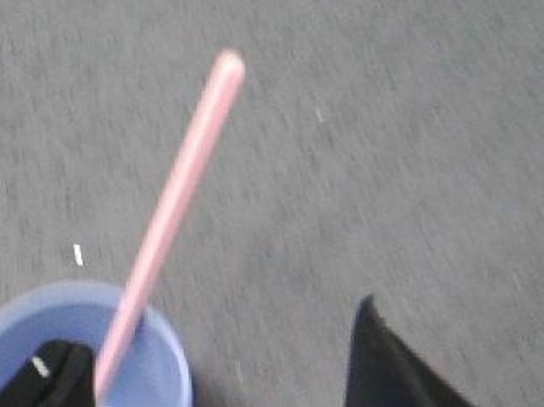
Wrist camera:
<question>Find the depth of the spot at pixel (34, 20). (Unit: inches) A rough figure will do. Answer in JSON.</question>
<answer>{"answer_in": 19}</answer>
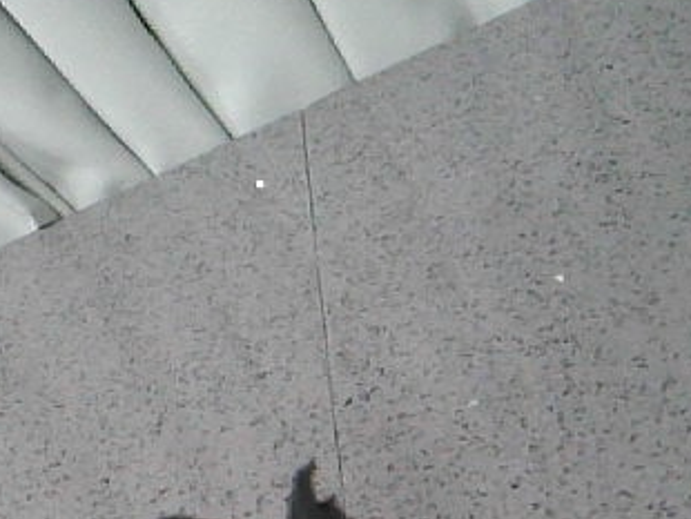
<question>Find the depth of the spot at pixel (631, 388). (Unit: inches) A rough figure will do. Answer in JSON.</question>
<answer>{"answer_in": 14}</answer>
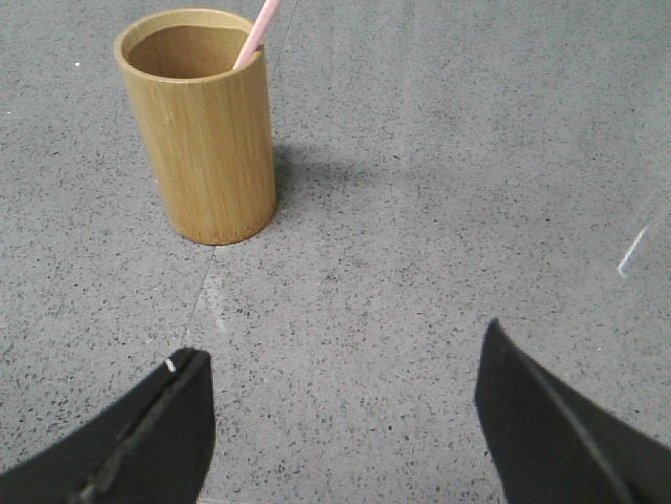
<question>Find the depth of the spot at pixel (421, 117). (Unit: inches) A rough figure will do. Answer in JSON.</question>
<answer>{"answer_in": 18}</answer>
